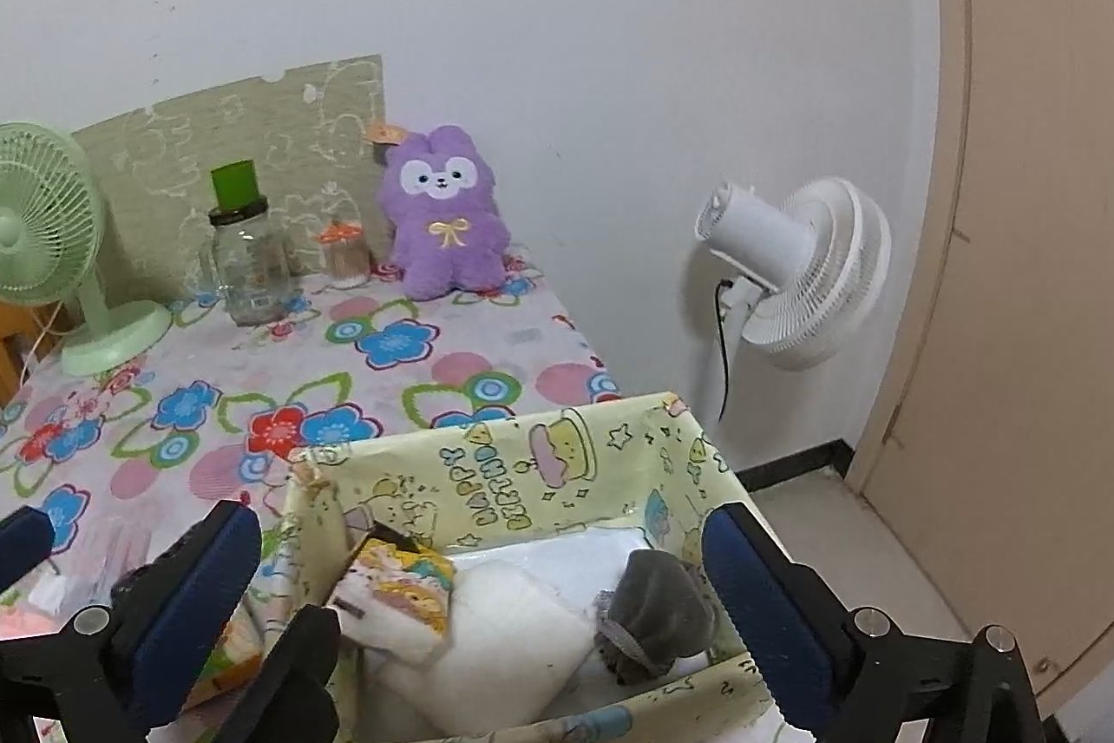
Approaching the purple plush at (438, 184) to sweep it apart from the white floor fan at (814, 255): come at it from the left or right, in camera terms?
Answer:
right
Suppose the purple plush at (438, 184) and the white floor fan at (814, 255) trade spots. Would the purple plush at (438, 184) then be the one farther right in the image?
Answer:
yes
